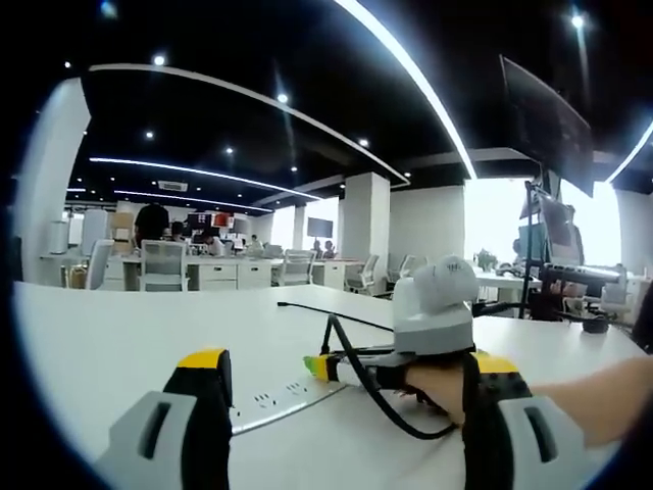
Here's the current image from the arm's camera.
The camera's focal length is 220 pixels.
From the lens, point (230, 197) is about 5.8 meters away.
The estimated depth of point (461, 156) from the camera is 3.0 meters.
Point (408, 199) sits deeper in the scene than point (206, 321), by 5.1 meters.
Point (451, 209) has a depth from the camera of 4.7 meters.
